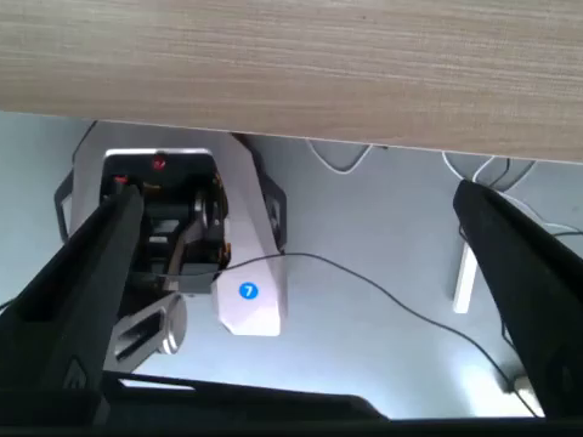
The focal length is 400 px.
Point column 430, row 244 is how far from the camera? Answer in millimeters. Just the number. 1132
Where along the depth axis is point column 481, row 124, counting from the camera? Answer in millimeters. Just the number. 360
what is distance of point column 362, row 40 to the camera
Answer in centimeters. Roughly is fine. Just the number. 34
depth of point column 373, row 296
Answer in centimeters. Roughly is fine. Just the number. 117
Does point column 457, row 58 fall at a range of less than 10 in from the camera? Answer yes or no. no
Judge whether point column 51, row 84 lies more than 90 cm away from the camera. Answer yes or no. no
